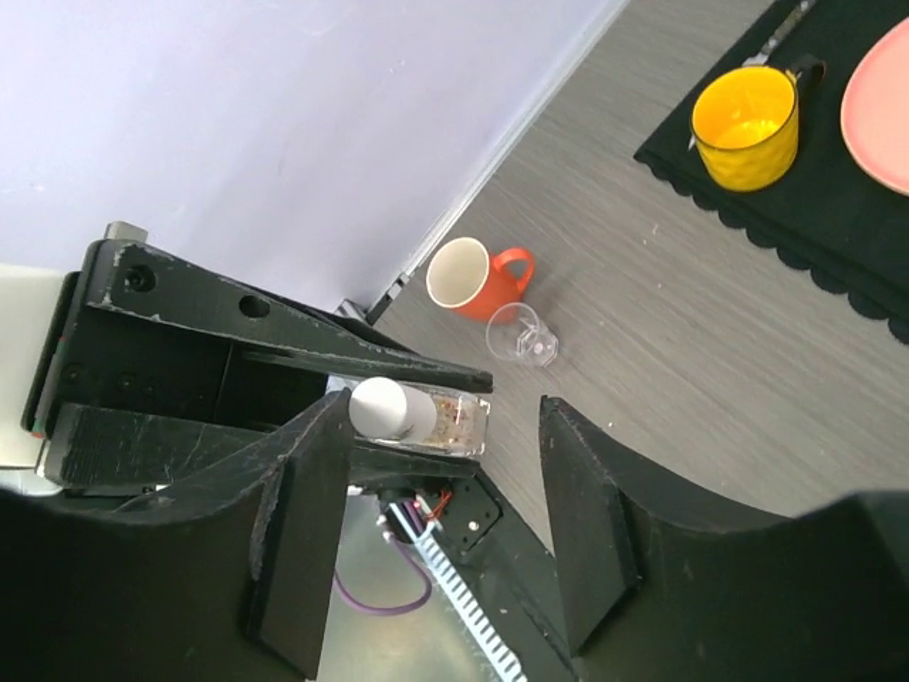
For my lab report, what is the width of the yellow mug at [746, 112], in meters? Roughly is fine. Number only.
0.09
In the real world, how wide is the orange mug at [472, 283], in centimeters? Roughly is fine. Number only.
8
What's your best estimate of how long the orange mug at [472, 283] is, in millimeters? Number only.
116
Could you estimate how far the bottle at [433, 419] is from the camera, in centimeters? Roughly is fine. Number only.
16
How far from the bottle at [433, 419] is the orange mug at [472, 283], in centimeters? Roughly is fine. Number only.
50
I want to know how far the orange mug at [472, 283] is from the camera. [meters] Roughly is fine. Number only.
0.65
